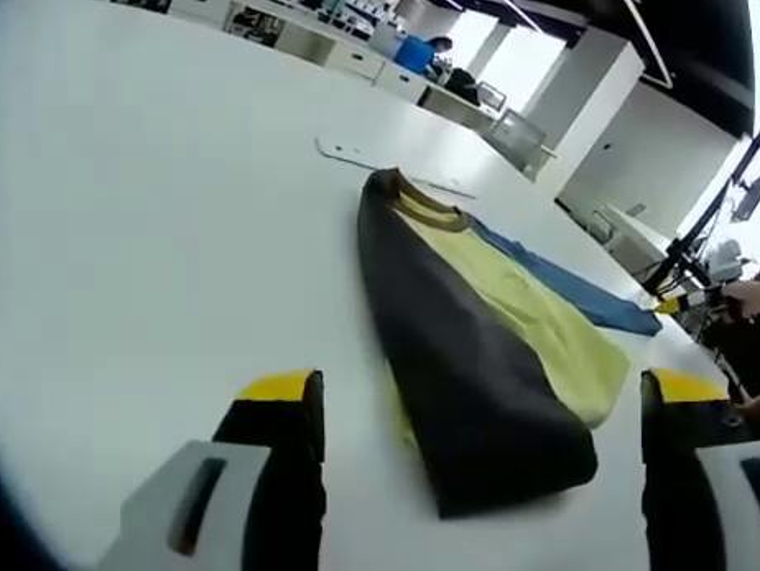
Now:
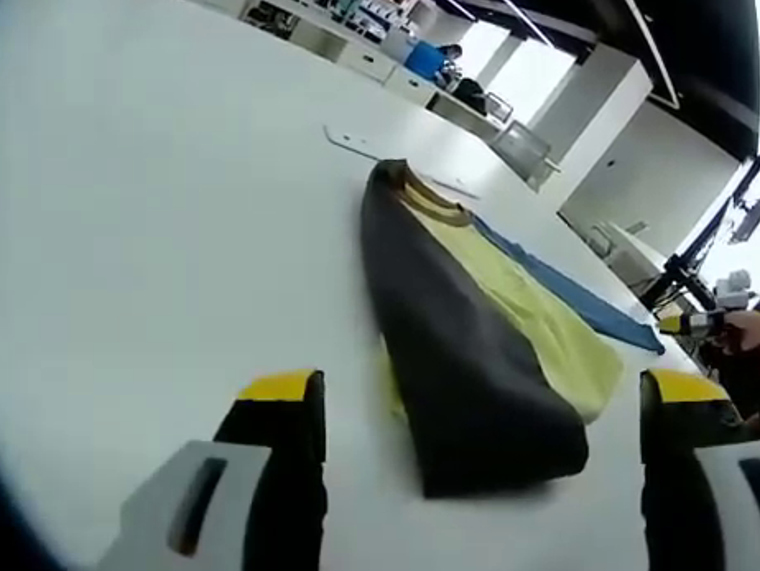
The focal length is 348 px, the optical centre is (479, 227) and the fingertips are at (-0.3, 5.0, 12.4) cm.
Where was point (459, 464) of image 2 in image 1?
[466, 478]
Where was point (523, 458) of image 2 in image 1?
[531, 470]
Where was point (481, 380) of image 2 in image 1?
[487, 396]
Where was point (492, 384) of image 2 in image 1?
[498, 399]
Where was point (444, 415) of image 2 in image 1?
[453, 435]
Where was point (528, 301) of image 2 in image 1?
[531, 305]
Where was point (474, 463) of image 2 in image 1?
[484, 480]
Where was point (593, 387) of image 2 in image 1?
[599, 389]
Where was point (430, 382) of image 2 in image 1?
[434, 399]
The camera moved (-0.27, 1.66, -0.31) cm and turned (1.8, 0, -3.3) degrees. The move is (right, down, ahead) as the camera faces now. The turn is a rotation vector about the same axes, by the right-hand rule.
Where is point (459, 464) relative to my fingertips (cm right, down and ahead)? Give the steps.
Match in image 1: (466, 478)
Lens distortion: too large to triangulate
Depth ≈ 14.3 cm
Right of the camera ≈ -1.0 cm
Down from the camera ≈ 11.8 cm
From the fingertips = (right, down, depth) − fingertips = (-1.0, 11.8, 14.3) − (-0.3, 5.0, 12.4) = (-0.7, 6.8, 1.9) cm
Between the fingers? no
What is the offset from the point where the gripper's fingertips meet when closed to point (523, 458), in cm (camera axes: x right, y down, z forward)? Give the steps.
Match in image 1: (531, 470)
Lens distortion: too large to triangulate
Depth ≈ 15.6 cm
Right of the camera ≈ 2.4 cm
Down from the camera ≈ 12.4 cm
From the fingertips = (right, down, depth) − fingertips = (2.4, 12.4, 15.6) − (-0.3, 5.0, 12.4) = (2.7, 7.4, 3.2) cm
Between the fingers? no
